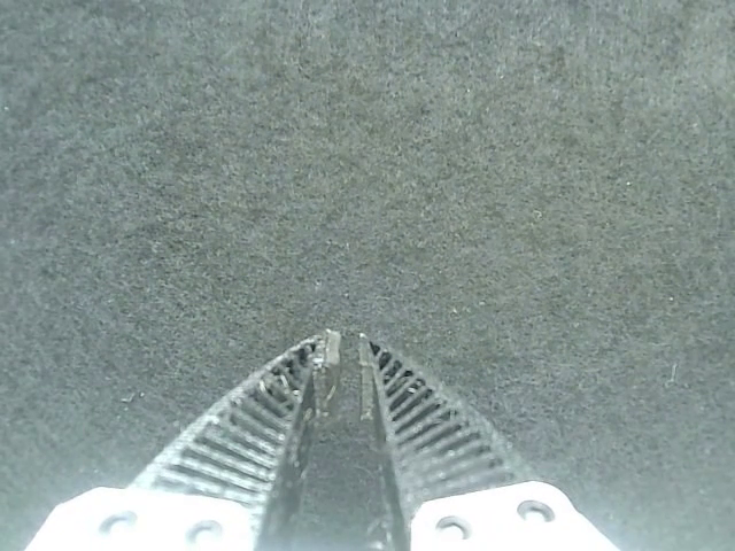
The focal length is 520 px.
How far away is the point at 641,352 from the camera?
0.141m

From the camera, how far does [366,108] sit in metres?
0.157

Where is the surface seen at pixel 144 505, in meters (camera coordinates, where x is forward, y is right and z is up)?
(0.075, -0.031, -0.034)

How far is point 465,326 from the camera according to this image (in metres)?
0.146

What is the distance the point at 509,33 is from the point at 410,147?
4.5cm

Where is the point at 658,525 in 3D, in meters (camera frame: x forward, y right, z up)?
(0.135, 0.077, -0.067)

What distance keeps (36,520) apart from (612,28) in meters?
0.219

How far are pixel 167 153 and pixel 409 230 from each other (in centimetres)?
7.7

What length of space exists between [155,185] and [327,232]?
0.179ft

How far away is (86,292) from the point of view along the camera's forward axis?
0.511 ft

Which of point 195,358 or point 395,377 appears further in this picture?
point 195,358

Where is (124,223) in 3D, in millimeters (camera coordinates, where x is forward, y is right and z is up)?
(157, -71, 13)

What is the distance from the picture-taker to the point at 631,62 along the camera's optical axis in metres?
0.152

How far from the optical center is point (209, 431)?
0.309ft

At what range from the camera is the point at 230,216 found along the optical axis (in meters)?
0.156

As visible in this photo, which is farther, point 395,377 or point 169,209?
point 169,209

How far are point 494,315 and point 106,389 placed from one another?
114 millimetres

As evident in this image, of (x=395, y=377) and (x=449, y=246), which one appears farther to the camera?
(x=449, y=246)

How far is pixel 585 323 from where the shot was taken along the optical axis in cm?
14.4

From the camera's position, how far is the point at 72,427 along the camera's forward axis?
15.1 centimetres

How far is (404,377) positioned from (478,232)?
56 millimetres
